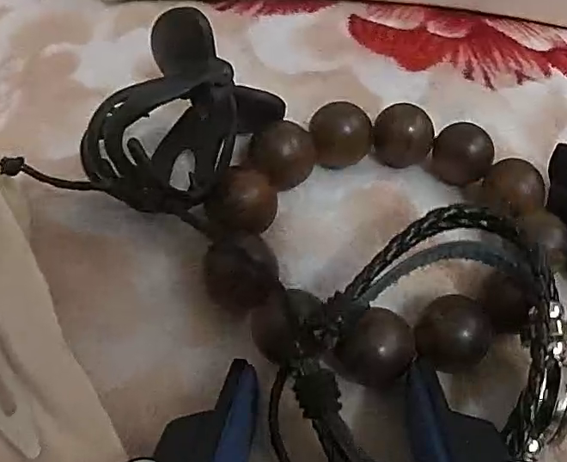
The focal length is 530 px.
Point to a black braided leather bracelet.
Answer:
(417, 300)

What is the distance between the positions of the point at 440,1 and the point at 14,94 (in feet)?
0.600

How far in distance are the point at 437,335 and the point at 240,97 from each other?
3.28 inches

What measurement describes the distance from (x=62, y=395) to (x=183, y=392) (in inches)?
1.10

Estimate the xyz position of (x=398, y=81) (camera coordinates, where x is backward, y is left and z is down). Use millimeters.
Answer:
(-187, -41, -55)

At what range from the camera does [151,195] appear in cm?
13.3

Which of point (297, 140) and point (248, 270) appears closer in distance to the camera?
point (248, 270)

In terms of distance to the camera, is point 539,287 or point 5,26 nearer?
point 539,287

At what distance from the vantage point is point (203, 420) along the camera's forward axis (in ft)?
0.296

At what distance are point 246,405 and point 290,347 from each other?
15mm

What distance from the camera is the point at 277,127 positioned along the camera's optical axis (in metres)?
0.144

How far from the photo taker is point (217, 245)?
12.7cm

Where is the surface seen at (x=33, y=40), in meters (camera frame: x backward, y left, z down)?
(-0.197, 0.107, -0.080)

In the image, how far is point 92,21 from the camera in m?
0.204

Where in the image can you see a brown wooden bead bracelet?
(374, 145)

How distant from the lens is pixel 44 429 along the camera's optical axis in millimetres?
95

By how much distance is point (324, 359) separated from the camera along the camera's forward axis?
11.3cm

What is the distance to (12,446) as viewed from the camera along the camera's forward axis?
3.68 inches
